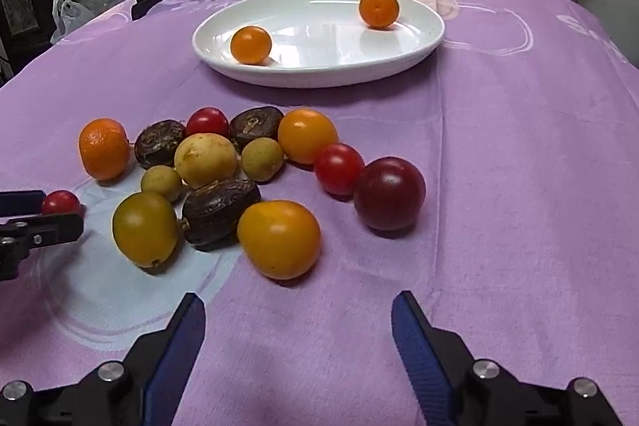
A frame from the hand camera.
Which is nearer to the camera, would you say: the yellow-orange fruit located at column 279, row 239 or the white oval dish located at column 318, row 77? The yellow-orange fruit
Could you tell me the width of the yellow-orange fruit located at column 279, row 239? 3.7 cm
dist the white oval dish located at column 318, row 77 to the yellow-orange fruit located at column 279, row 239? 14.7 cm
